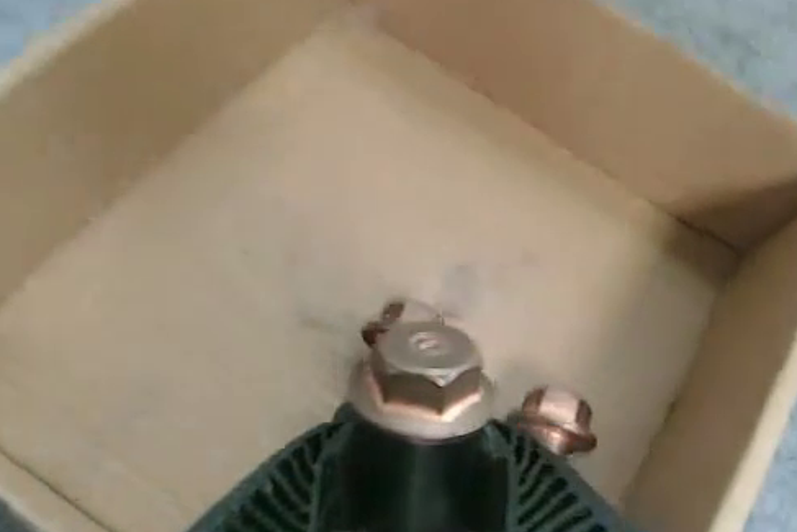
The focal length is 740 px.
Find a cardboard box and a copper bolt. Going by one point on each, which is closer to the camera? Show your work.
Cardboard box: at (349, 107), depth ≈ 21.0 cm
Copper bolt: at (557, 414), depth ≈ 16.4 cm
Depths: 16.4 < 21.0
Closer: copper bolt
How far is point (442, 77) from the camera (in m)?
0.221
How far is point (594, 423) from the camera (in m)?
0.184
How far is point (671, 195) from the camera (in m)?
0.208
